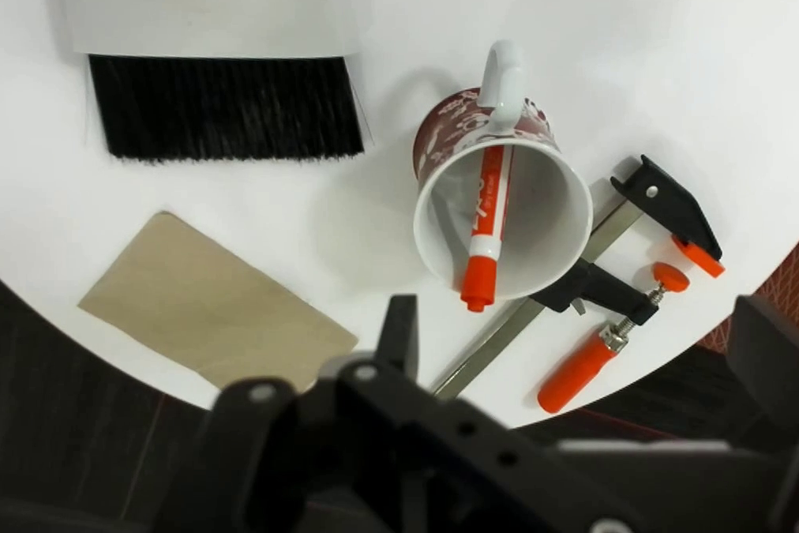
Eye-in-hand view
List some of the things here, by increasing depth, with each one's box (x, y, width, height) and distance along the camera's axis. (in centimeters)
- orange marker: [460, 145, 53, 167], 29.6 cm
- red and white mug: [413, 40, 180, 260], 34.3 cm
- brown sandpaper sheet: [79, 212, 278, 178], 39.8 cm

